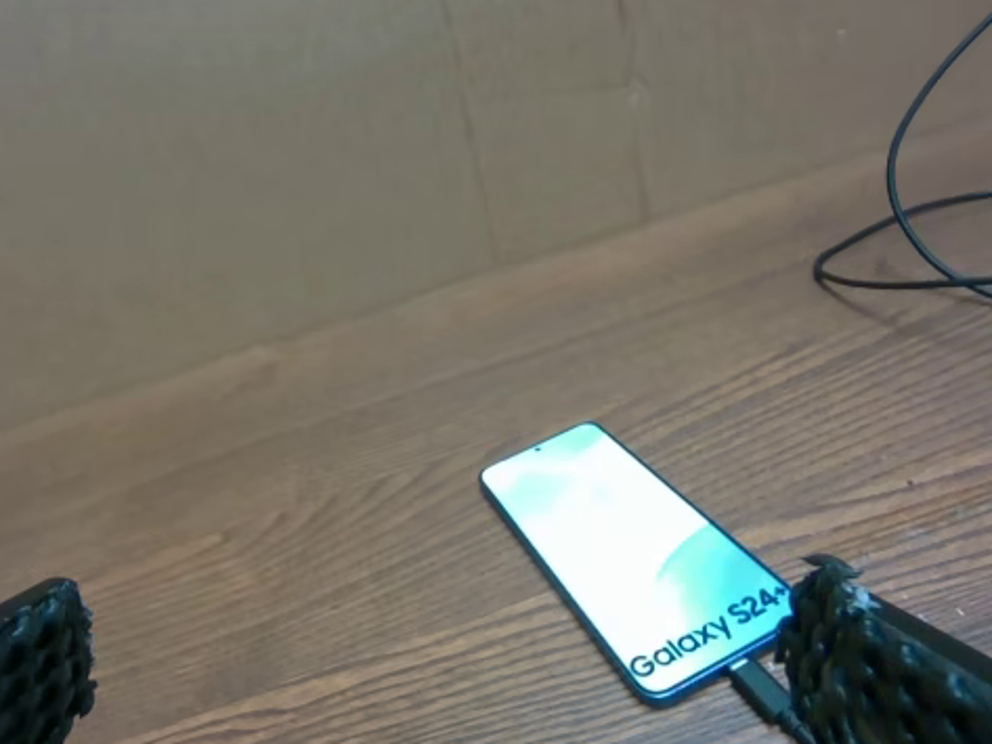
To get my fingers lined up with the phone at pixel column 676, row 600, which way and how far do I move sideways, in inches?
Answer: 4.1 in to the right.
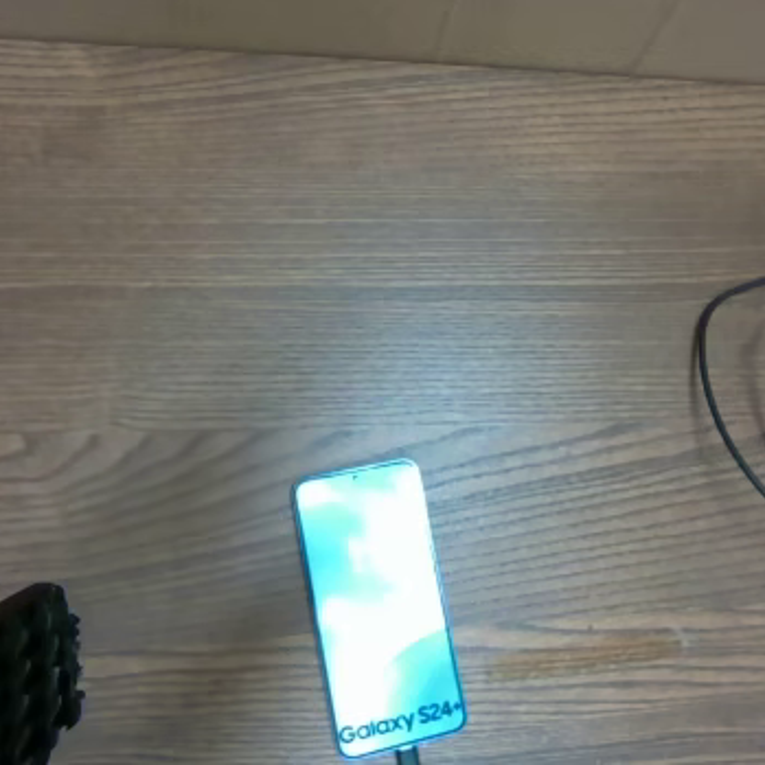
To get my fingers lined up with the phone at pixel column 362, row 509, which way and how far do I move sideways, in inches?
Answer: 1.3 in to the left.
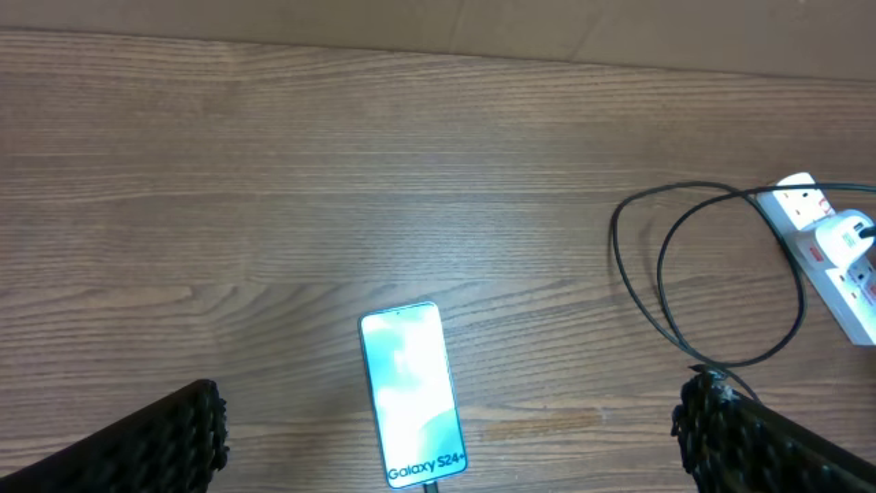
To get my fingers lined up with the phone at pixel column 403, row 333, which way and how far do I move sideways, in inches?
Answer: 1.3 in to the left.
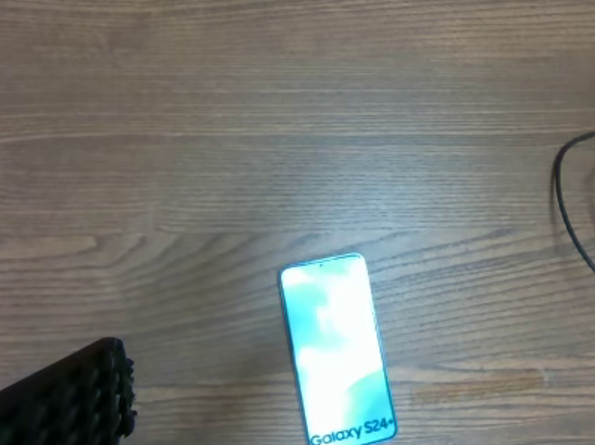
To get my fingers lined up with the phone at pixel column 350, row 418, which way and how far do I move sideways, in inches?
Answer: 0.5 in to the left.
